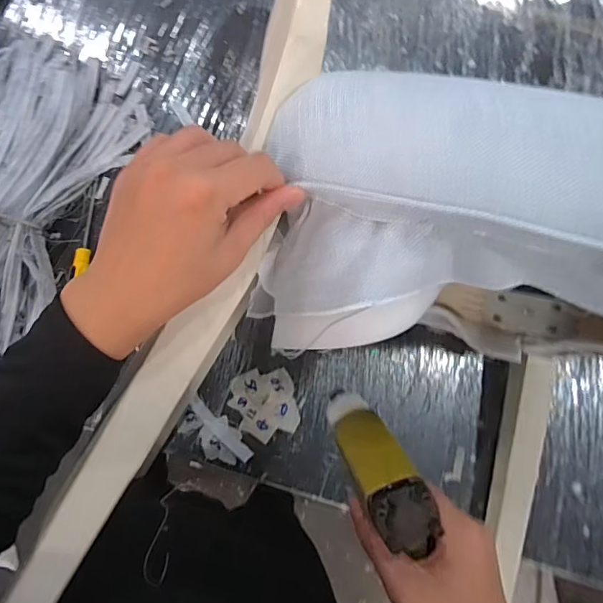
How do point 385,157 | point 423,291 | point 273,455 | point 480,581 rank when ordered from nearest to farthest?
point 385,157 → point 423,291 → point 480,581 → point 273,455

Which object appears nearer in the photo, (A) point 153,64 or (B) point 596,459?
(A) point 153,64

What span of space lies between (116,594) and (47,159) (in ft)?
1.88

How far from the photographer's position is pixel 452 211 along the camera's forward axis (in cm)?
30.3

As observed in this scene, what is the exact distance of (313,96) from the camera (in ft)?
1.09

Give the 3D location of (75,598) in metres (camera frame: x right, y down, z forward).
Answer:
(-0.177, 0.222, 0.385)

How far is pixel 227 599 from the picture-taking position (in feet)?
1.44

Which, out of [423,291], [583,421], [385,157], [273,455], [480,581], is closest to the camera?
[385,157]

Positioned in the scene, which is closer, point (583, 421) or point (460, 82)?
point (460, 82)

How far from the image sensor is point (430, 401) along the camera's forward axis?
0.84m

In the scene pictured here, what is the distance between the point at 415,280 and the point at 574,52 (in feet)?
2.98

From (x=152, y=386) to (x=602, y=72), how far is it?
105.6 centimetres

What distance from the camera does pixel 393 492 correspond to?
0.37 metres

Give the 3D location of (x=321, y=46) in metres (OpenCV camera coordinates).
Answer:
(0.017, -0.206, 0.360)

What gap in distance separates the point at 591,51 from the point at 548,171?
0.89 metres

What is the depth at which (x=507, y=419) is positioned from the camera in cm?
83.0

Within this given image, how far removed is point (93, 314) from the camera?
270 millimetres

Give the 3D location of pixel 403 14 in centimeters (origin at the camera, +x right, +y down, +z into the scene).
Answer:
(20.0, -56.4, 89.3)

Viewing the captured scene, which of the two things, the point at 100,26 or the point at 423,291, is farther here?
the point at 100,26

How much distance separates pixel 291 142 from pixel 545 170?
0.499 feet

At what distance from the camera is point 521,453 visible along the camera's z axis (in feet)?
2.65

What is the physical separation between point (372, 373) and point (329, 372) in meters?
0.07

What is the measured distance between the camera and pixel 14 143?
62.2 centimetres
